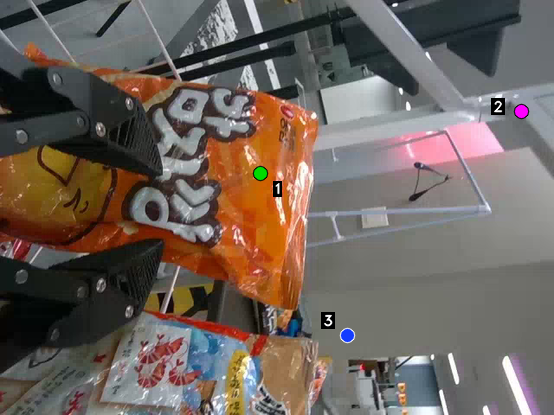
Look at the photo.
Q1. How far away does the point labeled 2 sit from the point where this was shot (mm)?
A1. 240

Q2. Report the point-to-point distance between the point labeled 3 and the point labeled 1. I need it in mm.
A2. 1607

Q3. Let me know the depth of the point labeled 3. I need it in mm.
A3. 1643

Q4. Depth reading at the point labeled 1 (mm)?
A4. 211

